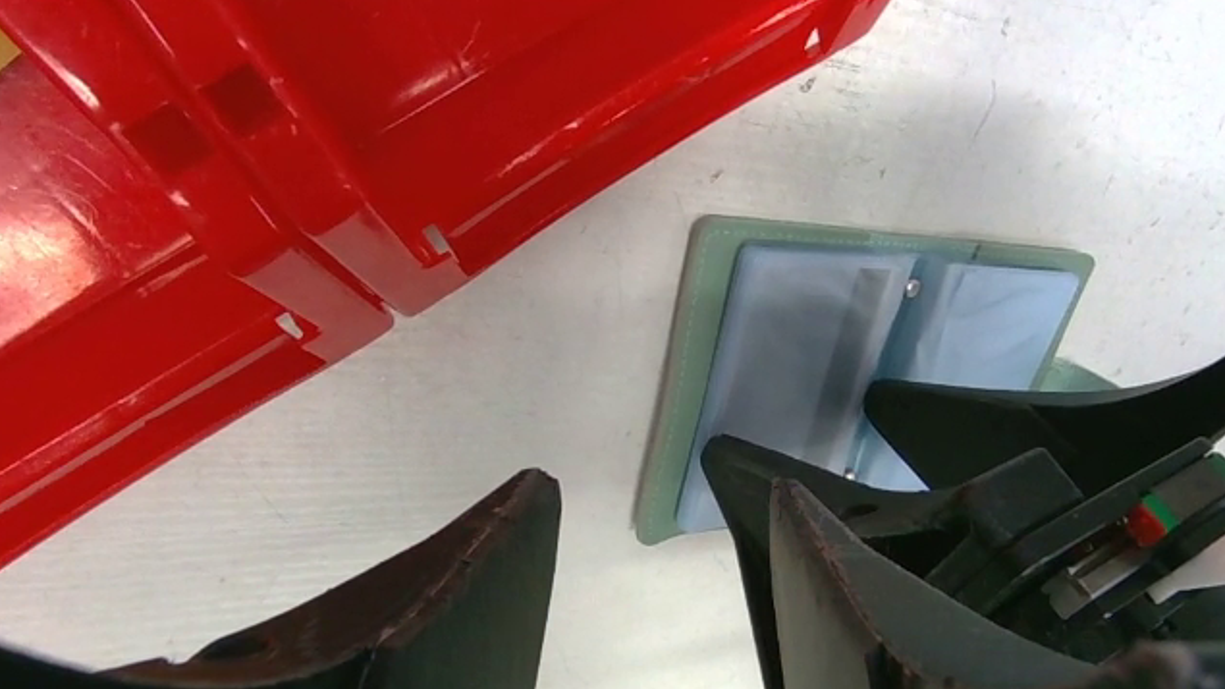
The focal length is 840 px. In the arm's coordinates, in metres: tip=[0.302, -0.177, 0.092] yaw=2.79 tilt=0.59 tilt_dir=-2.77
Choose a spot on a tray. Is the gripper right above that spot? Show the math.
Tray: at (164, 311)
Going straight down, the gripper lands at: (523, 319)
Error right in the image ≈ -0.074 m
Error up in the image ≈ 0.026 m
Image right, in the arm's axes = (cos(yaw), sin(yaw)) = (cos(2.79), sin(2.79)) = (-0.939, 0.344)
Image up, in the arm's axes = (-sin(yaw), cos(yaw)) = (-0.344, -0.939)
Move = error right · image right + error up · image up = -0.074 · (-0.939, 0.344) + 0.026 · (-0.344, -0.939) = (0.061, -0.050) m
New position = tip + move = (0.302, -0.177) + (0.061, -0.050) = (0.363, -0.227) m
Length of the move = √(0.061² + (-0.050)²) = 0.079 m
Lined up (within 0.02 m)? 0.079 ≥ 0.02, so no
